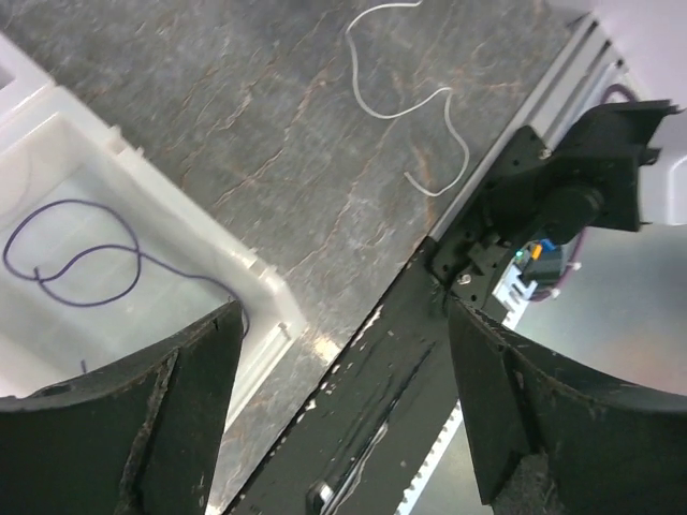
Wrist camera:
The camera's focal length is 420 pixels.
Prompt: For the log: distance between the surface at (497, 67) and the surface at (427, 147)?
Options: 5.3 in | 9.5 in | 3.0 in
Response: 5.3 in

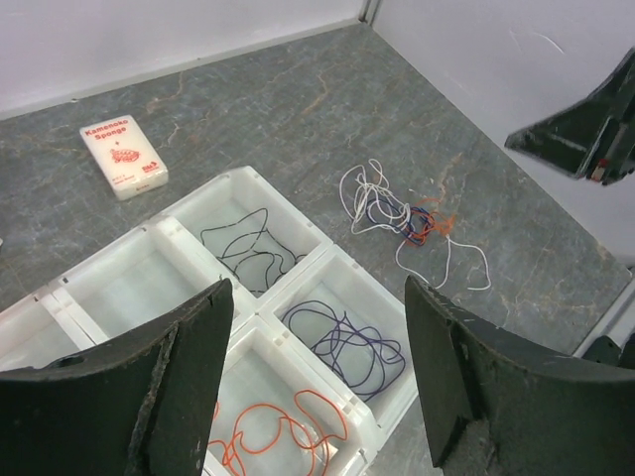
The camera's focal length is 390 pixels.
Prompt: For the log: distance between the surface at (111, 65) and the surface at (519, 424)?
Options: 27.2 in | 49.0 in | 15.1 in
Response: 27.2 in

